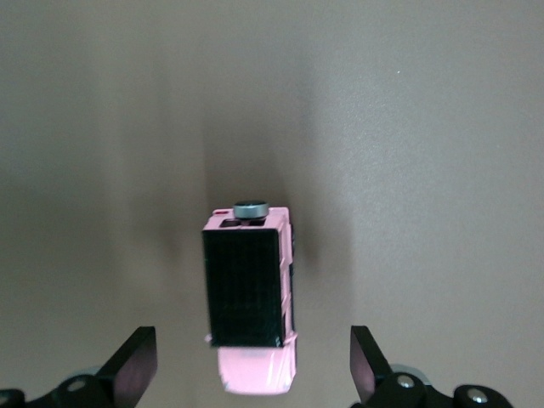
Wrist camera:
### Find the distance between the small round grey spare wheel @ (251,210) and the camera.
I'd estimate 0.188 m.

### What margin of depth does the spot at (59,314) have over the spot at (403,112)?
Around 0.046 m, I think.

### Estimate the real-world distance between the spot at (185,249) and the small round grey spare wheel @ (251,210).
0.075 m or so.

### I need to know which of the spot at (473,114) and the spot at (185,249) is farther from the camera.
The spot at (185,249) is farther.

